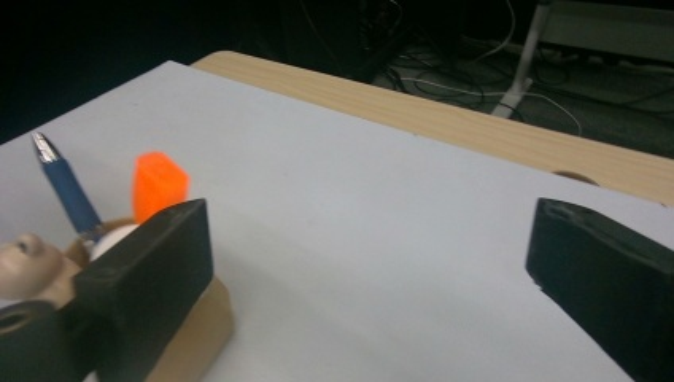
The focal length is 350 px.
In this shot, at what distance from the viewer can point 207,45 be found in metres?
1.331

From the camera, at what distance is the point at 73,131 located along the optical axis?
15.91 inches

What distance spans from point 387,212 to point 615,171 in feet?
0.714

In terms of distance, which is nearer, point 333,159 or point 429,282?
point 429,282

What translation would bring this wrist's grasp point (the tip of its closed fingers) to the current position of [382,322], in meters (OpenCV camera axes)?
(0.020, 0.076, 0.103)

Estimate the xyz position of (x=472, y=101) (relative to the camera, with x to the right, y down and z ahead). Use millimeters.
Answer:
(599, -391, 1509)

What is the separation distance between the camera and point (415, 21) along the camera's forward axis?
1.843 m

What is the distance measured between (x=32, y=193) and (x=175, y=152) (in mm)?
136

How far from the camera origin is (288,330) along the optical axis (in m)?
0.217

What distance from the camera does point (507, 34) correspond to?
144.7 centimetres

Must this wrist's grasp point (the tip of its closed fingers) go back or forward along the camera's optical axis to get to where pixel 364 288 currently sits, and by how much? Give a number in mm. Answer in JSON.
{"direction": "forward", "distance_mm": 120}

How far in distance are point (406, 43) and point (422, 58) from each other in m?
0.143

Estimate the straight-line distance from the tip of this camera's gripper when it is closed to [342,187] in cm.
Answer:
19.0

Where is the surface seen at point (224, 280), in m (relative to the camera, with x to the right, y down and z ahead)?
(-0.079, 0.064, 0.246)

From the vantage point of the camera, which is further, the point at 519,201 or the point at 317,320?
the point at 519,201

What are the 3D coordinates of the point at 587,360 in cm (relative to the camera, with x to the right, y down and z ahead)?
(13.9, 9.4, 19.0)

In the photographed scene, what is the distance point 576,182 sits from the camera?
0.282m

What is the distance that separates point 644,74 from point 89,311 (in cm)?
209.7

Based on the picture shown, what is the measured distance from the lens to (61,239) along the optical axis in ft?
0.940

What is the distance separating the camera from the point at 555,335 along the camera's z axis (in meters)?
0.201

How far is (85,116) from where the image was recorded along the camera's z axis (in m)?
0.425

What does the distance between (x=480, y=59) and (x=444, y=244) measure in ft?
5.780

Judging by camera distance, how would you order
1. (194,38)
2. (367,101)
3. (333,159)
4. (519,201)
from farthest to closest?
(194,38)
(367,101)
(333,159)
(519,201)

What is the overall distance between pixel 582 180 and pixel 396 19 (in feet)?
5.765

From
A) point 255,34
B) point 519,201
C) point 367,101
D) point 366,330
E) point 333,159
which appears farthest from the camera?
point 255,34

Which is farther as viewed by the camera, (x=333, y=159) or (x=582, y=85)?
(x=582, y=85)

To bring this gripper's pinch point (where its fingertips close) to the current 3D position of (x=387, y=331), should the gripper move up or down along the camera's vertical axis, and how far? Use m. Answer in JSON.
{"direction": "down", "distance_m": 0.080}
